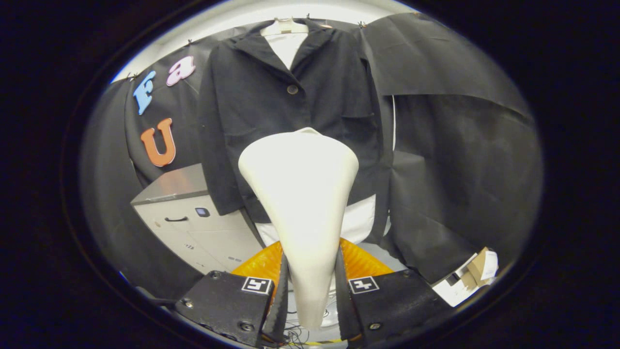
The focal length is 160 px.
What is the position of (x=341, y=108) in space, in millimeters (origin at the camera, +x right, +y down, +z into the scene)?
(53, -154, 281)

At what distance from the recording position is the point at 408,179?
0.810 m

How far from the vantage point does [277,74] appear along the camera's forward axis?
0.751 feet

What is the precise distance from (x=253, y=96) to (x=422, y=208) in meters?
0.980

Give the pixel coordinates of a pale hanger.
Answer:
[284, 26]

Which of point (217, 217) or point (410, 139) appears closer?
point (217, 217)

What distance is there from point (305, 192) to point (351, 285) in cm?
8.4

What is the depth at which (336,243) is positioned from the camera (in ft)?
0.377

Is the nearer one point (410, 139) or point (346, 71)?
point (346, 71)

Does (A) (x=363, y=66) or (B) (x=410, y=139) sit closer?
(A) (x=363, y=66)

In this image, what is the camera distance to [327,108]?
0.275 m

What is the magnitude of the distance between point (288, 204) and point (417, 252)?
107.4cm

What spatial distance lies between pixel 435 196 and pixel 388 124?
0.540 meters

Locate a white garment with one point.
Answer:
(286, 46)

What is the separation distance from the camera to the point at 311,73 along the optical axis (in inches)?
9.62

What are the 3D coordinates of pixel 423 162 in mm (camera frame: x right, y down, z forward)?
(595, -86, 700)

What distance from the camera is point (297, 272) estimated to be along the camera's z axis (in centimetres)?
9.8

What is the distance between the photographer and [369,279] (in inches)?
2.52

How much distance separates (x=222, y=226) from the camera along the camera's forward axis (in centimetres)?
34.5
